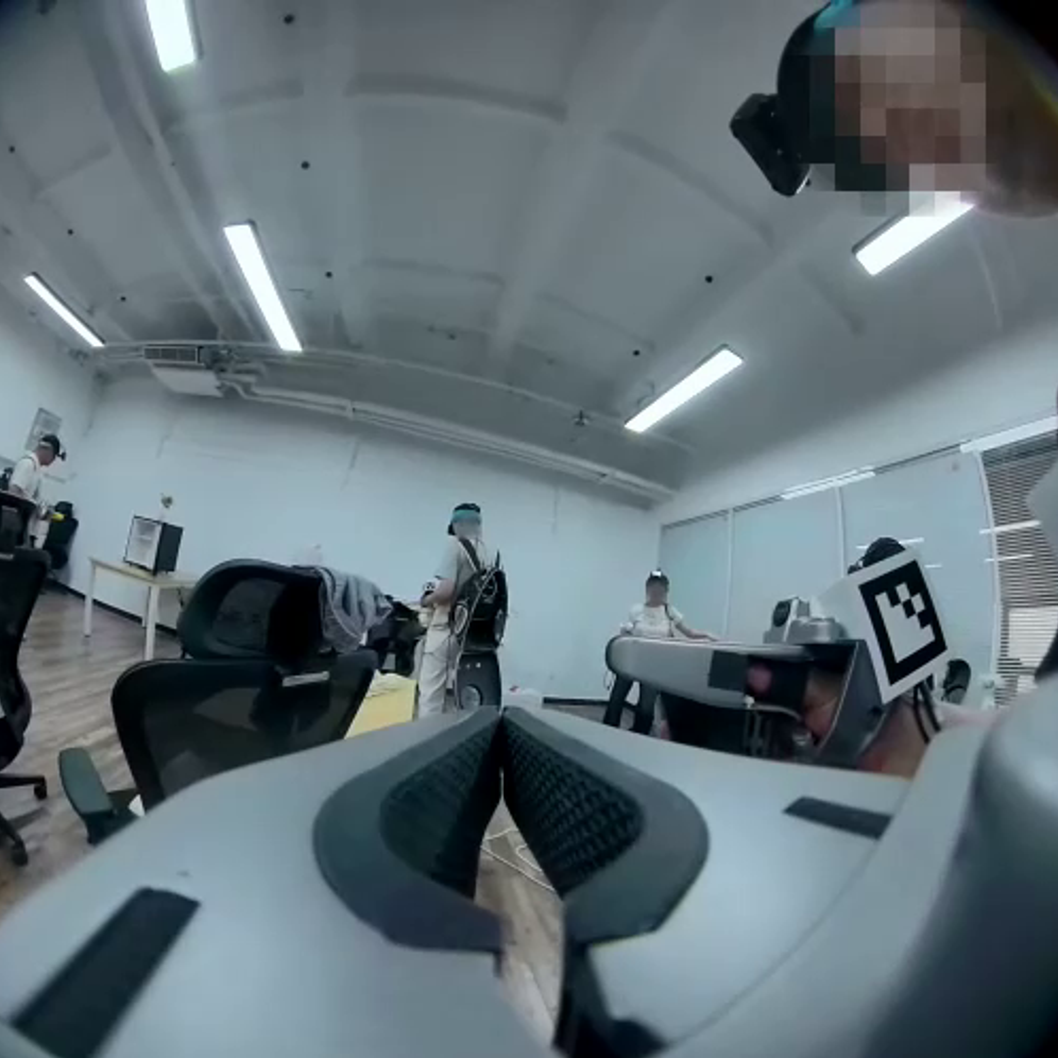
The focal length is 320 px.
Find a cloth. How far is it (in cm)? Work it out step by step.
Location: (355, 606)
Edges: (349, 574), (362, 643)
Span in pixels = sqrt((362 - 349)^2 + (643 - 574)^2) = 70 px
Actual span ≈ 10.8 cm
Distance = focal length * actual span / span in pixels = 320 * 10.8 / 70 = 49.4 cm
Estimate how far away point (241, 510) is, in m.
3.07
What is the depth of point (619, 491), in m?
4.10
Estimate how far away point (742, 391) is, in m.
2.72
